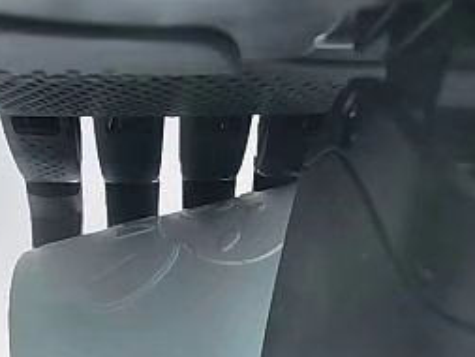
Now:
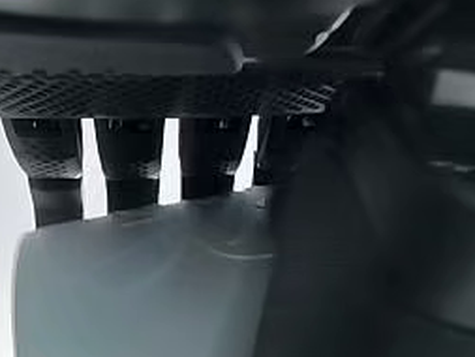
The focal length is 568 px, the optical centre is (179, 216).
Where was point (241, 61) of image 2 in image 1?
on the gripper
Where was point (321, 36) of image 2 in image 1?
on the gripper
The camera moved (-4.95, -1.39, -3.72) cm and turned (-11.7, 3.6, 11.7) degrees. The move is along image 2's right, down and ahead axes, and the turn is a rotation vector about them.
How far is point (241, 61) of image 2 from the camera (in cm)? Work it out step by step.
In image 1: it moves with the camera, so can't triangulate
Depth ≈ 6.2 cm
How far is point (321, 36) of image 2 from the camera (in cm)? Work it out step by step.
In image 1: it moves with the camera, so can't triangulate
Depth ≈ 5.9 cm
